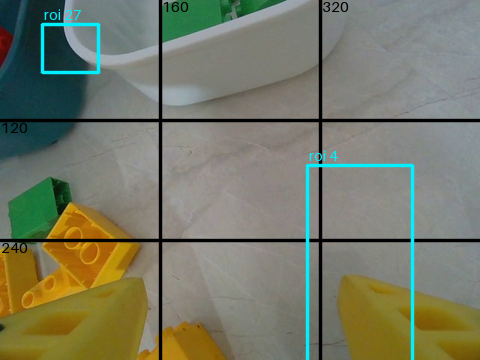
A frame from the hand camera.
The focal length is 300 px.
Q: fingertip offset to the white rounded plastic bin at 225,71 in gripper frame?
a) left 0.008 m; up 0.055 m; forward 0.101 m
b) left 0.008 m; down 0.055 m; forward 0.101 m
a
